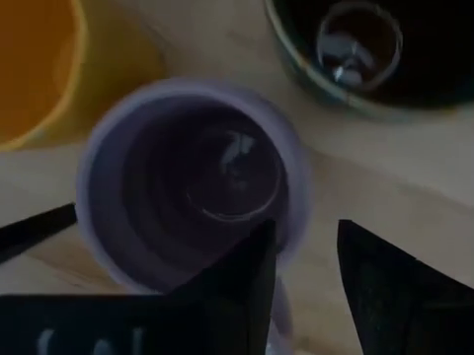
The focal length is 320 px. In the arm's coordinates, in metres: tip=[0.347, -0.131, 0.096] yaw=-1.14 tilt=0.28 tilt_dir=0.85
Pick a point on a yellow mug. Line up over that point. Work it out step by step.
Yellow mug: pixel (60, 55)
Where the gripper would land: (317, 194)
Gap right in the image ~ -0.158 m
Gap up in the image ~ 0.089 m
Image right, in the arm's axes = (cos(yaw), sin(yaw)) = (cos(-1.14), sin(-1.14)) = (0.418, -0.909)
Image up, in the arm's axes = (-sin(yaw), cos(yaw)) = (0.909, 0.418)
Move = gap right * image right + gap up * image up = -0.158 * (0.418, -0.909) + 0.089 * (0.909, 0.418) = (0.015, 0.181) m
Goal = tip + move = (0.347, -0.131) + (0.015, 0.181) = (0.362, 0.050) m
Distance to move = sqrt(0.015**2 + 0.181**2) = 0.182 m
Lined up already (within 0.02 m)? 0.182 >= 0.02, so no
